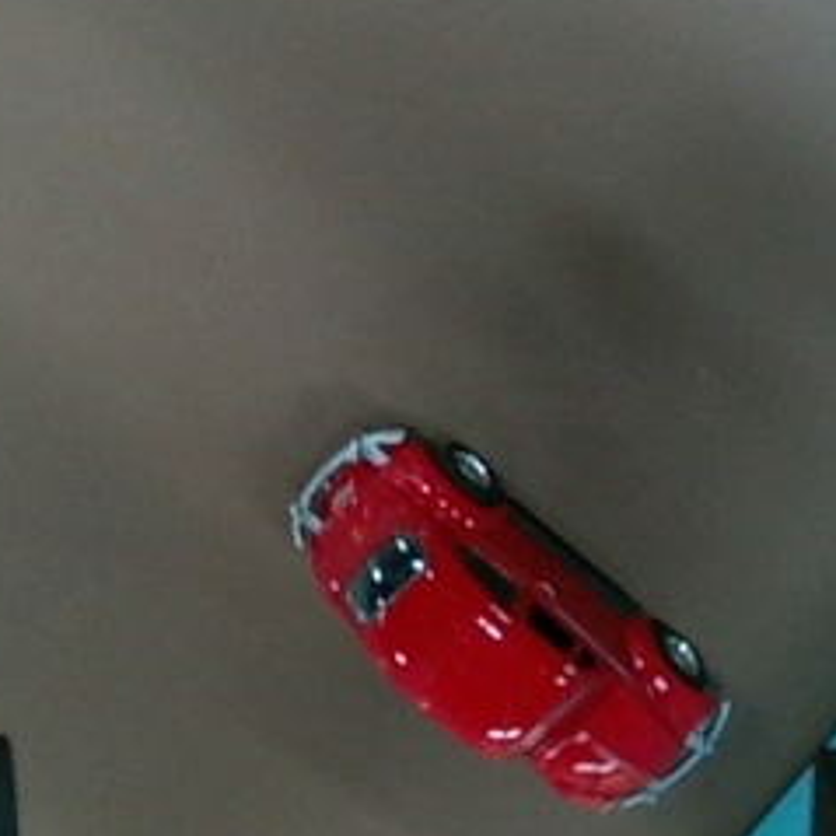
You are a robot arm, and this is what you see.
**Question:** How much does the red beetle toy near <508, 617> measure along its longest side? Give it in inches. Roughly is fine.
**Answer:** 4

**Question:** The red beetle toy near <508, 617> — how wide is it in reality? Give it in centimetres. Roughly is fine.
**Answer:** 5

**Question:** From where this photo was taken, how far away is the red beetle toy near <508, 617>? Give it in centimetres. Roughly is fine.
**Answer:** 30

